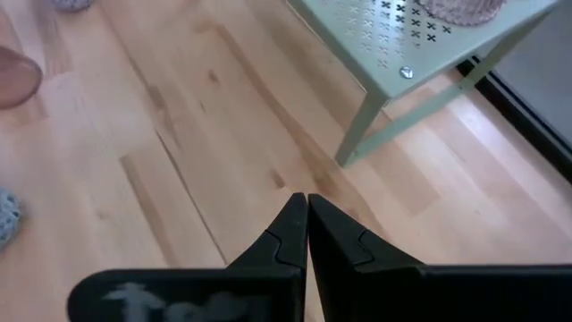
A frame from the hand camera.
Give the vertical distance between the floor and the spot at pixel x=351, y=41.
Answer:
It's 5.3 inches up.
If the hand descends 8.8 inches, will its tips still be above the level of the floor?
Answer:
no
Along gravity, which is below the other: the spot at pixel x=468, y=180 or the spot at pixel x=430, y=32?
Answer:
The spot at pixel x=468, y=180 is lower.
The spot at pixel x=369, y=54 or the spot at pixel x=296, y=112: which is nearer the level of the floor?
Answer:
The spot at pixel x=296, y=112 is lower.
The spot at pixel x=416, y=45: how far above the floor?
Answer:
Its height is 5.3 inches.
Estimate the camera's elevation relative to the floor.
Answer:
It's 11.0 inches up.
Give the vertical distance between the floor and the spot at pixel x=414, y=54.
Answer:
It's 5.3 inches up.
